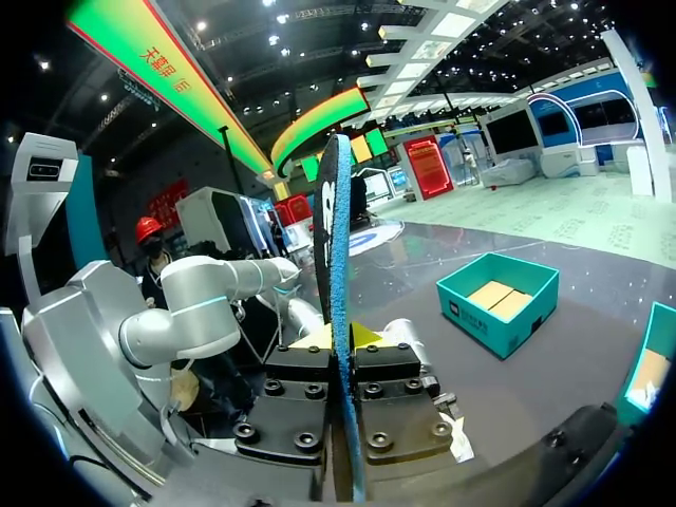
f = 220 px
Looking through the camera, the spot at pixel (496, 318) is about forty-five centimetres away.
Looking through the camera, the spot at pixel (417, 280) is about two hundred eighty-six centimetres away.
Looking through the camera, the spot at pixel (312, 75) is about six hundred twenty-two centimetres away.
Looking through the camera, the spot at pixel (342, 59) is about five hundred seventy-seven centimetres away.
